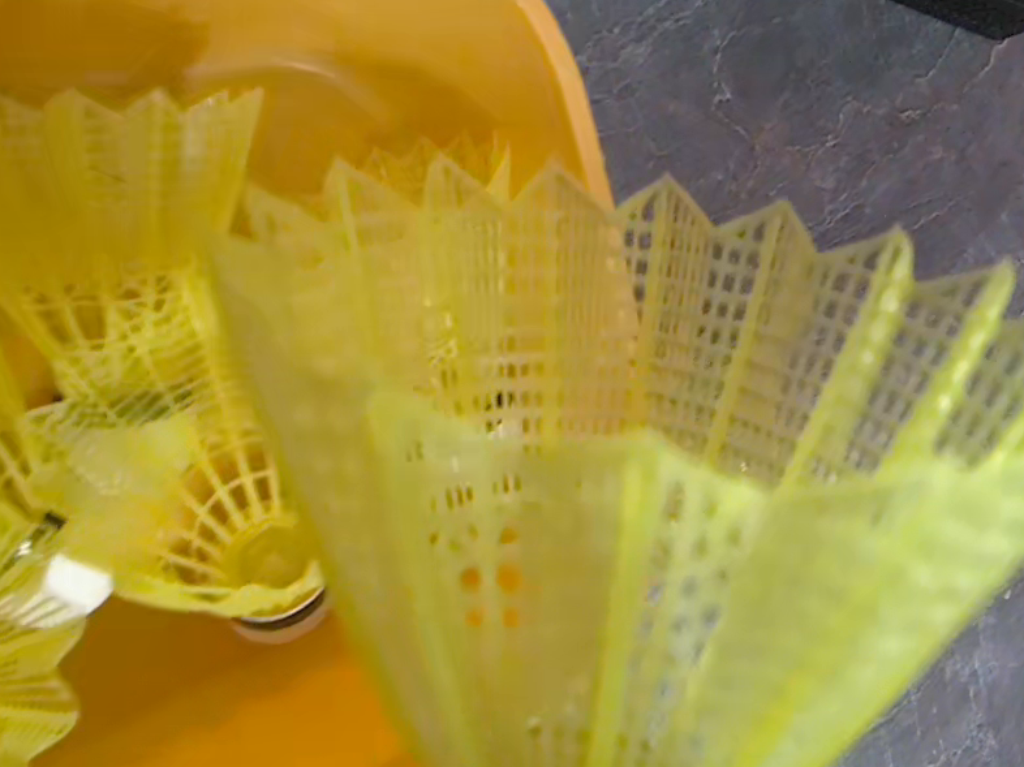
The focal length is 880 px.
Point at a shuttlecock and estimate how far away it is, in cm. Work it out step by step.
Location: (85, 195)
Edge pixels: (70, 93), (135, 598)
Span in pixels = √((135 - 70)² + (598 - 93)²) = 509 px
True span ≈ 8.9 cm
Depth = focal length · true span / span in pixels = 880 · 8.9 / 509 = 15.4 cm
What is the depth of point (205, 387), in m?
0.176
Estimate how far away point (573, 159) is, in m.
0.187
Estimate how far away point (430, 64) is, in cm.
20.4
